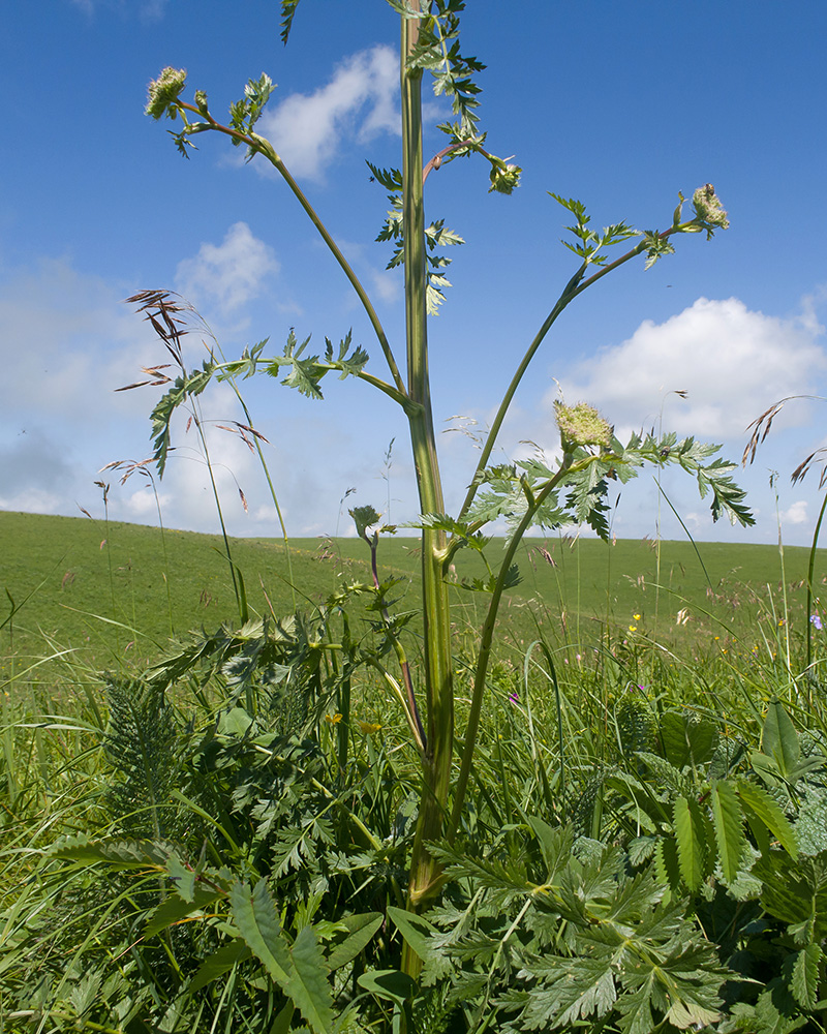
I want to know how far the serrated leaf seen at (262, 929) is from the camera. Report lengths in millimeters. 411 millimeters
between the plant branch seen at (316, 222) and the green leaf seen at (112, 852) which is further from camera The plant branch
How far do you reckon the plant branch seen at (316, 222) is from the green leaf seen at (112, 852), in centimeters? 43.5 centimeters
